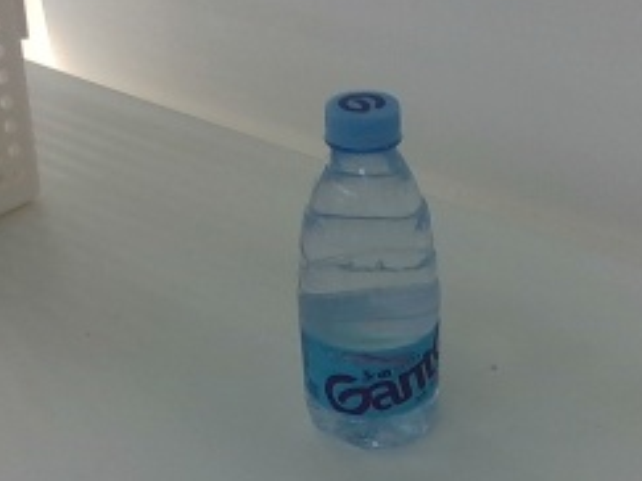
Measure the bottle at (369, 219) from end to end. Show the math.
True span ~ 16.5 cm
Endpoints: (369, 93), (369, 447)
Span in pixels = 447 - 93 = 354 px
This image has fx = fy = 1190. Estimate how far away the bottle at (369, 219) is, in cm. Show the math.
Distance from the camera = focal length * true span / span in pixels = 1190 * 16.5 / 354 = 55.5 cm
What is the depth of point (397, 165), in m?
0.500
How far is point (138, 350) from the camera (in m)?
0.631
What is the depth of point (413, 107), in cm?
82.7
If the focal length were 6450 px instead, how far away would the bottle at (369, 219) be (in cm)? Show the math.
Distance from the camera = focal length * true span / span in pixels = 6450 * 16.5 / 354 = 300.6 cm
